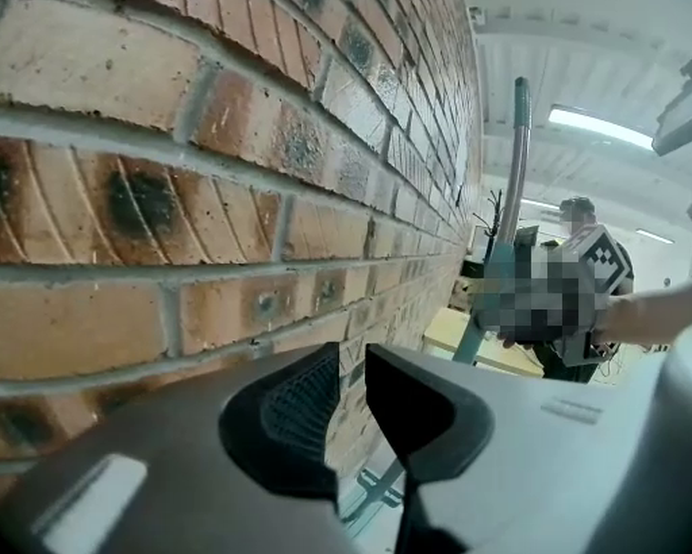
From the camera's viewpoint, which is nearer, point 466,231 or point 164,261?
point 164,261

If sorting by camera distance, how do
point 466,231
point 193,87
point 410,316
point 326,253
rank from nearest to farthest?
point 193,87 < point 326,253 < point 410,316 < point 466,231

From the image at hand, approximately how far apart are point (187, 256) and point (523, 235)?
3205 millimetres

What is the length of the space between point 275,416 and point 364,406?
524 millimetres

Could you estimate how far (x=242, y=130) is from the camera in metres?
0.091

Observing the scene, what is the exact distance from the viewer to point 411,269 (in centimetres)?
45.4

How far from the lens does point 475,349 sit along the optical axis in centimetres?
23.3

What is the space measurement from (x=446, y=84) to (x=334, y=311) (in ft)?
1.980

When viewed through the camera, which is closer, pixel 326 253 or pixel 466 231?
pixel 326 253

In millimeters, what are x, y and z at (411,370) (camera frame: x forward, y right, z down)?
(73, 24, 36)

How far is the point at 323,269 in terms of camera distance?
7.59 inches

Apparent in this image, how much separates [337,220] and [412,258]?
29.4 centimetres

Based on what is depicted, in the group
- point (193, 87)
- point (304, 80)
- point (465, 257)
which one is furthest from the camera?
point (465, 257)

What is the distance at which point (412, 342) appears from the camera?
2.590ft

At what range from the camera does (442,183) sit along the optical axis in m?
0.498

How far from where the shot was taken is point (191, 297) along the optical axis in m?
0.102

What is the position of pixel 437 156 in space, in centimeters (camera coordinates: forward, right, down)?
(40.1, 21.5, -27.9)

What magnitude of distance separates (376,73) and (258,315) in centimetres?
26.6

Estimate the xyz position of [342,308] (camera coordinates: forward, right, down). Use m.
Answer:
(0.246, -0.004, 0.038)

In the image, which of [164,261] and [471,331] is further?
[471,331]

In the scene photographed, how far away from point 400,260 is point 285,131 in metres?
0.300

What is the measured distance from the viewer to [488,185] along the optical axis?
338.4cm

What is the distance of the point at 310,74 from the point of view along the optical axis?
0.342 feet
